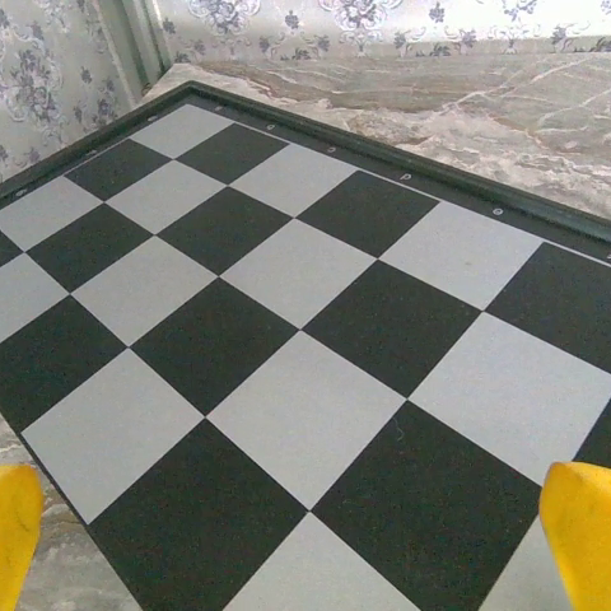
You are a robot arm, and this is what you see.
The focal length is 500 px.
The Euclidean distance from the gripper fingertips to the checkerboard at (298, 374) is 5.6 cm.
